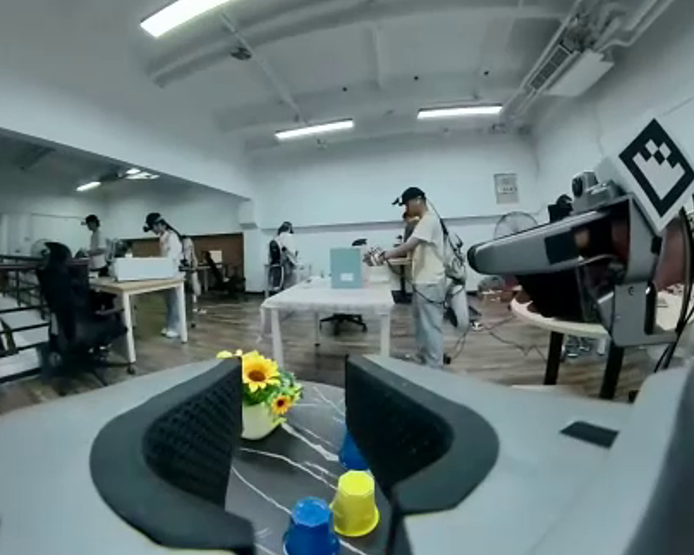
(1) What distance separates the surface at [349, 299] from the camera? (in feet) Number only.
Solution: 6.0
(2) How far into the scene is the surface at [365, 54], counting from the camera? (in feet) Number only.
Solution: 9.1
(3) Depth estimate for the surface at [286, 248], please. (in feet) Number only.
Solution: 15.1
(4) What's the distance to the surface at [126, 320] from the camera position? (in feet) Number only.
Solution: 6.2
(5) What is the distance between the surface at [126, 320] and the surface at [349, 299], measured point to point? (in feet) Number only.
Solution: 6.7
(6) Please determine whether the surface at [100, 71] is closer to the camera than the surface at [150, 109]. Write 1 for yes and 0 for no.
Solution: 1
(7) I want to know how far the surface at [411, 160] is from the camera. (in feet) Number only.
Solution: 16.0
